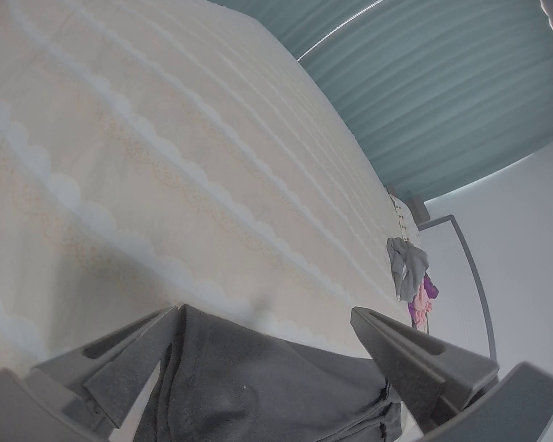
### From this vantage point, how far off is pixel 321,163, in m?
0.378 meters

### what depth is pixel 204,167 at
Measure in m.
0.156 meters

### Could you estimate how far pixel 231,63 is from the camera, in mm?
262 millimeters

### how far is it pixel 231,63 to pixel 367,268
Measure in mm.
481 millimeters

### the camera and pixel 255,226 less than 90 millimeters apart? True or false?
false

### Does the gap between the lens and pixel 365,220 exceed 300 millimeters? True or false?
true

